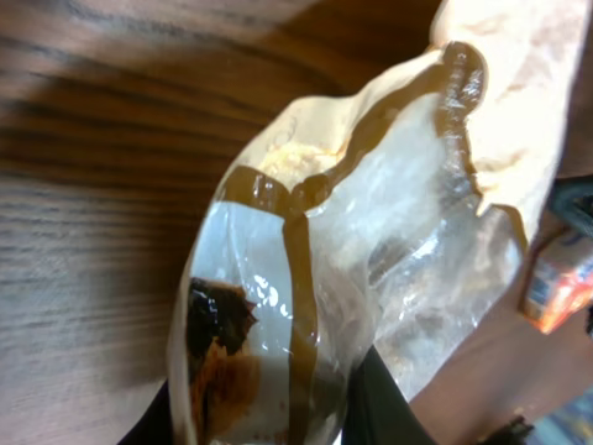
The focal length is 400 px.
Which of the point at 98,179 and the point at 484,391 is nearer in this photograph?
the point at 98,179

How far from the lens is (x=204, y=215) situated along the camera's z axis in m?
0.120

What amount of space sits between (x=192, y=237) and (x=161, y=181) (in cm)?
2.2

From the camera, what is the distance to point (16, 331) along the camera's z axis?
104mm

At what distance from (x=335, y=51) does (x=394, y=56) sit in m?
0.024

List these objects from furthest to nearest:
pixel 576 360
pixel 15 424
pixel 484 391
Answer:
pixel 576 360, pixel 484 391, pixel 15 424

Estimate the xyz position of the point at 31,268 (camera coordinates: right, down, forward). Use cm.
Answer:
(-6.8, 1.2, 9.8)

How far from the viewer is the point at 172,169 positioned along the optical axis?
10.7cm

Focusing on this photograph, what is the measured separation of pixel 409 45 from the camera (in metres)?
0.132

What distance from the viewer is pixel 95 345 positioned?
0.394ft

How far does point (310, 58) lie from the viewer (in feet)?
0.375

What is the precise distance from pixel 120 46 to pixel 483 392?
41.5 cm

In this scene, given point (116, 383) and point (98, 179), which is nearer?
point (98, 179)

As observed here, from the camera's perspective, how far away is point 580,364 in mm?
559

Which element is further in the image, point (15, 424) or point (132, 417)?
point (132, 417)

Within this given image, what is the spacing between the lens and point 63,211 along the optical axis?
0.314 ft

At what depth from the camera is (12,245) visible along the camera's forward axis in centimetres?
9.3

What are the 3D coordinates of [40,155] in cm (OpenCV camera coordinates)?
(-5.8, -1.5, 8.7)

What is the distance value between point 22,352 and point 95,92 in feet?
0.251

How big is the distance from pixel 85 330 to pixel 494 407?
0.449 metres

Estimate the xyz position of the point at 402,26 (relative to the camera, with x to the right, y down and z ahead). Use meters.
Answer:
(0.032, -0.061, 0.127)

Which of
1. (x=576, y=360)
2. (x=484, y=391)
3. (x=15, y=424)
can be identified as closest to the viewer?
(x=15, y=424)

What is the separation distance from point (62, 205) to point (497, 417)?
51.4cm
